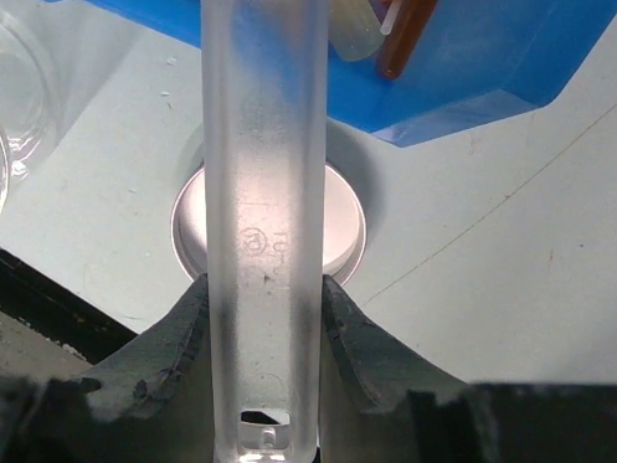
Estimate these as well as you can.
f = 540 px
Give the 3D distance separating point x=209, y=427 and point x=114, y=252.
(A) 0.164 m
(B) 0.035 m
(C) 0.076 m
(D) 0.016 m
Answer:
(A)
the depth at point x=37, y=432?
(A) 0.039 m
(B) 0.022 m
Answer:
(A)
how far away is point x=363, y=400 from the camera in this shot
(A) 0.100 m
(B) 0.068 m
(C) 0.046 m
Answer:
(B)
